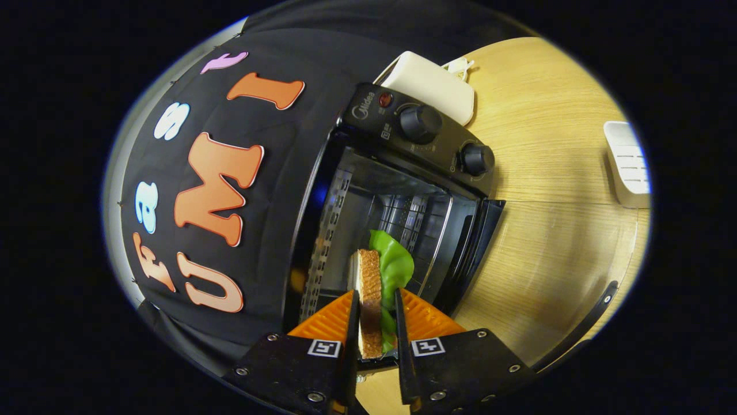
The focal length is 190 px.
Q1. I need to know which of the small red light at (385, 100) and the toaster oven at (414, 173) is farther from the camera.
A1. toaster oven

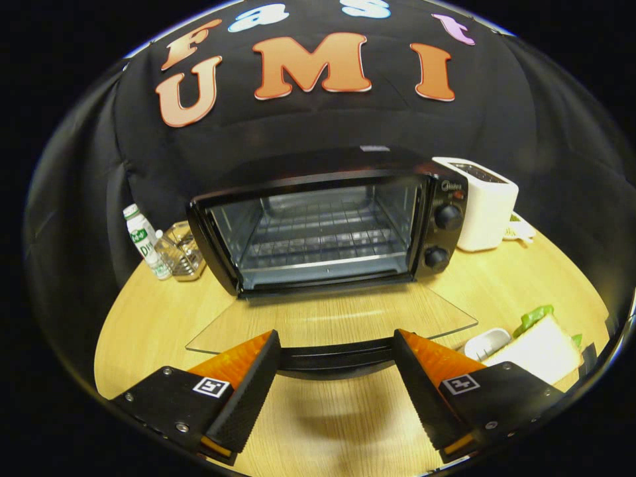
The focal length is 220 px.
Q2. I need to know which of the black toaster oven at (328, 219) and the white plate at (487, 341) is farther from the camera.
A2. black toaster oven

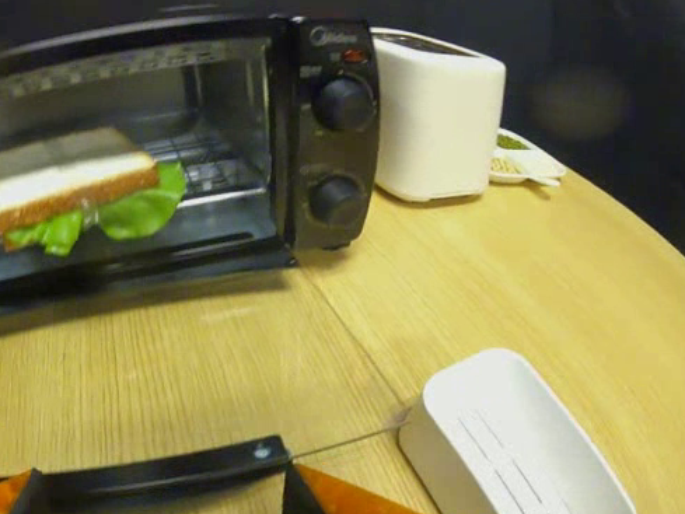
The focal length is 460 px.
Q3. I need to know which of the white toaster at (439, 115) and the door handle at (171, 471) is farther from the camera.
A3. white toaster

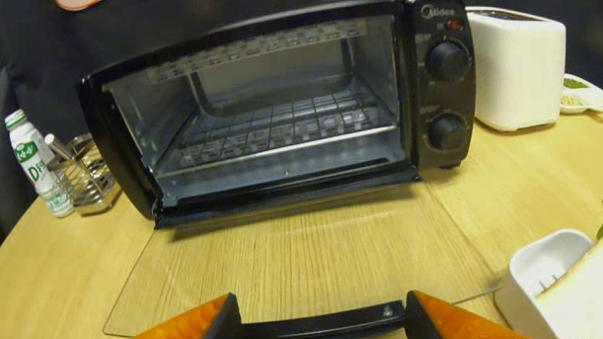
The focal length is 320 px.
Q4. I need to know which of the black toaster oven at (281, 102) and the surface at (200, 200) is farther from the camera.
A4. black toaster oven at (281, 102)

